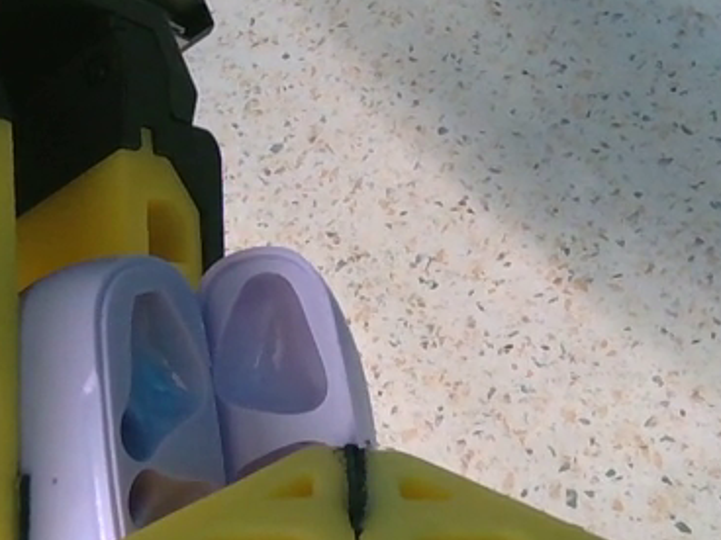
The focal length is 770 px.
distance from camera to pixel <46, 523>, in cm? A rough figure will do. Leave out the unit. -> 9
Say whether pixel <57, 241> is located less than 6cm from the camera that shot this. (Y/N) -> N
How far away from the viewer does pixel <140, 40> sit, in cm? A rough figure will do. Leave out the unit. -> 12
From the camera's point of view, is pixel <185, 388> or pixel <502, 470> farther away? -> pixel <502, 470>
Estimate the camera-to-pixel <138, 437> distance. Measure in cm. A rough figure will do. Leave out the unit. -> 9
